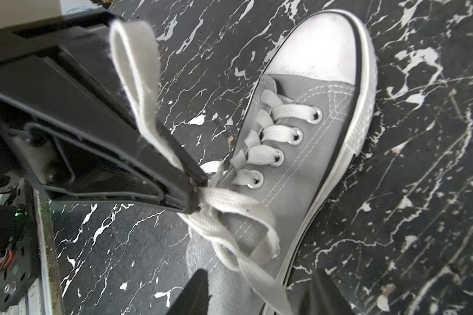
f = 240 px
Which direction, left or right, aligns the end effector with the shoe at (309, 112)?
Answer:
I'm going with right.
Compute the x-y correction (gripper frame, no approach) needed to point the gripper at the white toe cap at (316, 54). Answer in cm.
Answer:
It's 2.9 cm right and 7.0 cm up in the gripper's frame.
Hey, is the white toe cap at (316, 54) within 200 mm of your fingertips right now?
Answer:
yes
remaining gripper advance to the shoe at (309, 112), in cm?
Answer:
Around 6.8 cm forward.
